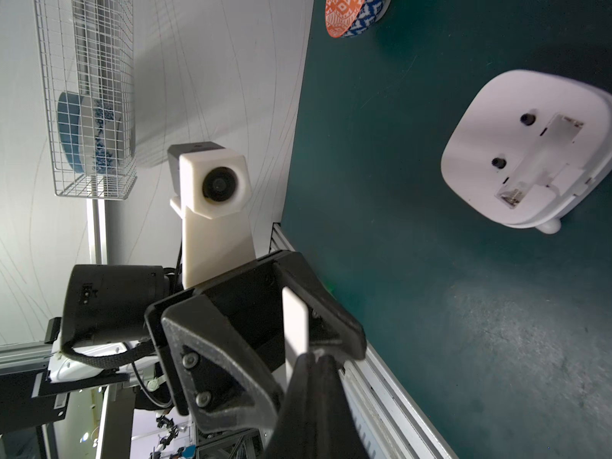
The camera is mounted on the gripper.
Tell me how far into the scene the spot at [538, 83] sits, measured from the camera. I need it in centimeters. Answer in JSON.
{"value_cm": 16.7}
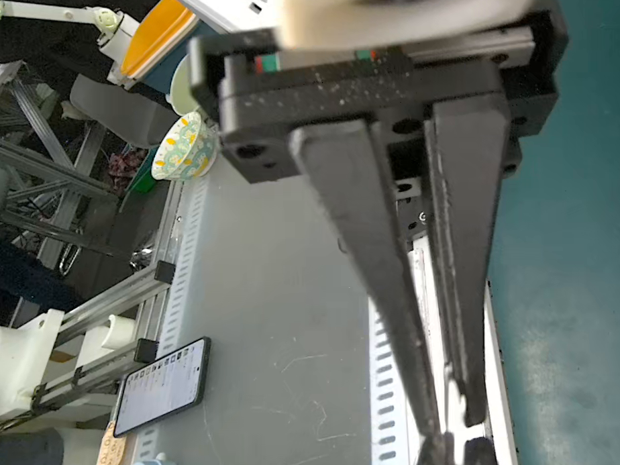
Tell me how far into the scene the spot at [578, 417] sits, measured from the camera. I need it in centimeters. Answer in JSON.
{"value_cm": 28.2}
